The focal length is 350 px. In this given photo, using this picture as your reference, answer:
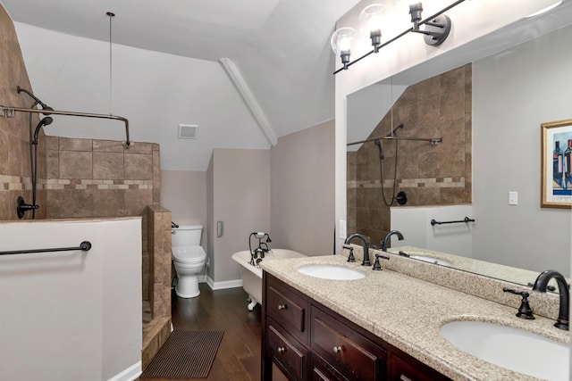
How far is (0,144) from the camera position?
2371mm

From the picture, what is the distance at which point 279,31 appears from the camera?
2.69 metres

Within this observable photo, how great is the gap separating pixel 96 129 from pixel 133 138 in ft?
1.27

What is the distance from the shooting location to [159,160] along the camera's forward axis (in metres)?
4.30

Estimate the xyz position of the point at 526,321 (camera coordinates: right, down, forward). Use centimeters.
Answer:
(73, 40, 106)

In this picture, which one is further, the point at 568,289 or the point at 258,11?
the point at 258,11

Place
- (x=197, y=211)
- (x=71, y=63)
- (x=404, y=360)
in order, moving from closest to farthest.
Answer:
1. (x=404, y=360)
2. (x=71, y=63)
3. (x=197, y=211)

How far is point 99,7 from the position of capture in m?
2.52

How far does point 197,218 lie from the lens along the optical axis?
4.83 metres

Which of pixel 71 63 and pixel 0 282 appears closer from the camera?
pixel 0 282

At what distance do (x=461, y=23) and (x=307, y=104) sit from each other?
6.25ft

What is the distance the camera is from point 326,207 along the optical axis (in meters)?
3.39

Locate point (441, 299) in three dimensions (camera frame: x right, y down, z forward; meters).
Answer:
(0.57, 0.40, 1.28)

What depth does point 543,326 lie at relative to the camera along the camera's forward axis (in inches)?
40.1

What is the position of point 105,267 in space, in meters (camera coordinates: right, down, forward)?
(-1.13, 0.48, 2.17)

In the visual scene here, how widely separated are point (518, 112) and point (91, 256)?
2301 millimetres

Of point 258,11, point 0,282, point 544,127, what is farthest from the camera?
point 258,11

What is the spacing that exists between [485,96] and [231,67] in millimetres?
2752

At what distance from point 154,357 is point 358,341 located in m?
2.15

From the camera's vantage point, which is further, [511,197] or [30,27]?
[30,27]

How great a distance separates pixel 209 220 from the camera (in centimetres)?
475

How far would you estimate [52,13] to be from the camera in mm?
2611

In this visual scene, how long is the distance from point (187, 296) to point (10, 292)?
94.5 inches
